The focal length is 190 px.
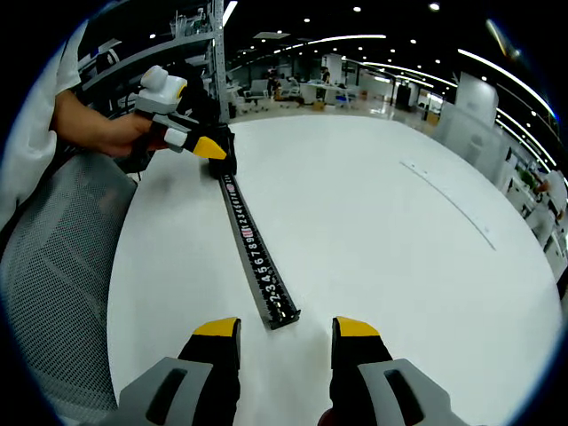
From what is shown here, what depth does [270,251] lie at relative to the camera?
189 millimetres

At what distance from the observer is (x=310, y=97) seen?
3.984 metres

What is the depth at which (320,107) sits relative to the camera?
3788 mm

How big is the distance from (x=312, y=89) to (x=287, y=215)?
501.6 cm

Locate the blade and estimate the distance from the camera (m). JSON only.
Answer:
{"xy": [253, 256], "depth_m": 0.178}

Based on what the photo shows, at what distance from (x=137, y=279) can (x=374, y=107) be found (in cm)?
575.6

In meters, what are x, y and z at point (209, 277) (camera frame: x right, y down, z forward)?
(-0.074, 0.050, 0.165)

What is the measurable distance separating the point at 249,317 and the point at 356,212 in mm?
174

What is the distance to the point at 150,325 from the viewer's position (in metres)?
0.123

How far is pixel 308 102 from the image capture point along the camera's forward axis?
4065 mm

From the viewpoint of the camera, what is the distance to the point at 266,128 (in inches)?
20.06

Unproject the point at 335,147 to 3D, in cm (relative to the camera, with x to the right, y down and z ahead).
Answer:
(11.0, -17.3, 38.4)

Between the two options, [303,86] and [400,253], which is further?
[303,86]

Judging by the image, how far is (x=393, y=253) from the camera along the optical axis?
184 mm

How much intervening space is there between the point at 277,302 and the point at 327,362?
0.213 ft

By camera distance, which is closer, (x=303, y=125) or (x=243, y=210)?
(x=243, y=210)

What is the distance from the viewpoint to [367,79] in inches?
155.57
